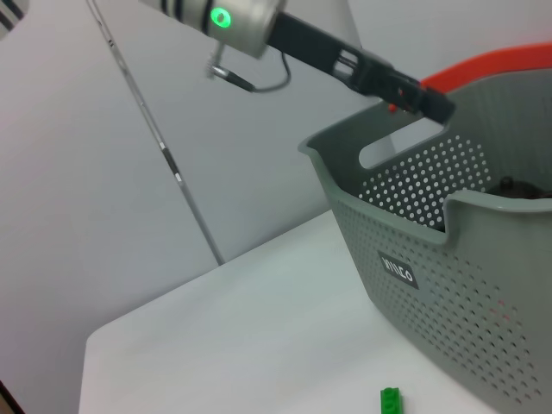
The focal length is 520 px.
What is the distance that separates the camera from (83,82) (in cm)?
72.5

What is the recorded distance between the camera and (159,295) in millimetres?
840

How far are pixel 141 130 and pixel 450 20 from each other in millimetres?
441

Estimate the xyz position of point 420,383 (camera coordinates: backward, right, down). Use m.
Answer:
(-0.447, 0.118, 0.148)

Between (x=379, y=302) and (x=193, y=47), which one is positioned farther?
(x=193, y=47)

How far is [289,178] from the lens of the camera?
843 millimetres

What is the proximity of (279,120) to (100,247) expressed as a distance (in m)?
0.336

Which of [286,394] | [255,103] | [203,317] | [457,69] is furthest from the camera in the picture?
[255,103]

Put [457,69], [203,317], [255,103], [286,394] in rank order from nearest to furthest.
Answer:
[286,394] < [457,69] < [203,317] < [255,103]

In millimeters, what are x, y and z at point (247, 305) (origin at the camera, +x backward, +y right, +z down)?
(-684, -45, 126)

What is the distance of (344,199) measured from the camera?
1.476 feet

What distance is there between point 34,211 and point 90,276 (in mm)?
128

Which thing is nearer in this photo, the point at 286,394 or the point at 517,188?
the point at 286,394

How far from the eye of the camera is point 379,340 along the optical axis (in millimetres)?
517

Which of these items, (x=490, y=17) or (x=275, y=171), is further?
(x=275, y=171)

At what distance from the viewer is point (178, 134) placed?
779 millimetres

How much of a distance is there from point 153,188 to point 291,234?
0.745 ft

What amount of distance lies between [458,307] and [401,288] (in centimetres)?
8.1

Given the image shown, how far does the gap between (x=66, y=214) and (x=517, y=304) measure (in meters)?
0.658

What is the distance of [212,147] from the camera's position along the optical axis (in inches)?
31.36

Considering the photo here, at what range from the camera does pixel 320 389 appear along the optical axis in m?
0.488

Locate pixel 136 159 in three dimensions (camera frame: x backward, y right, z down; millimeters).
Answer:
(-774, -214, -73)

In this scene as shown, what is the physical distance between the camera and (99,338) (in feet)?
2.559
